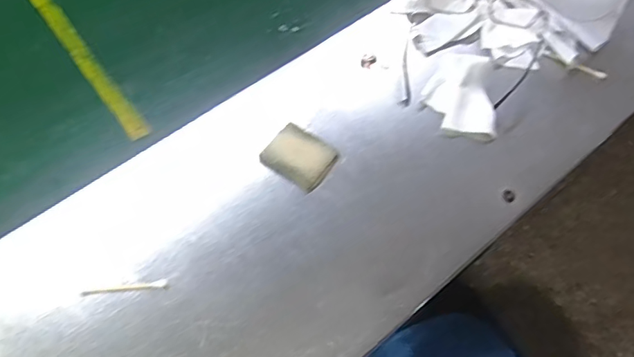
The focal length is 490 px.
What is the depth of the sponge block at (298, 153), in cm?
45.8
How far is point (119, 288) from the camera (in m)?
0.394
